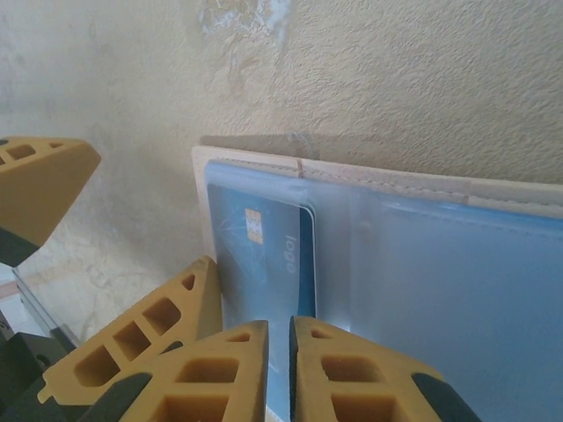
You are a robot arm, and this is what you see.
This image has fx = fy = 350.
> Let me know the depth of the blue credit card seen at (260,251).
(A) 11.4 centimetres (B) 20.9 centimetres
A
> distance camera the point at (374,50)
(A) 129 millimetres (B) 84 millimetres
B
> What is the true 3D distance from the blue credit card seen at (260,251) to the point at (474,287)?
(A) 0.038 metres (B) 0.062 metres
B
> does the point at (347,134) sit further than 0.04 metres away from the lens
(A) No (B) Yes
B
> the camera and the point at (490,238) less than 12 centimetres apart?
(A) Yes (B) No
A
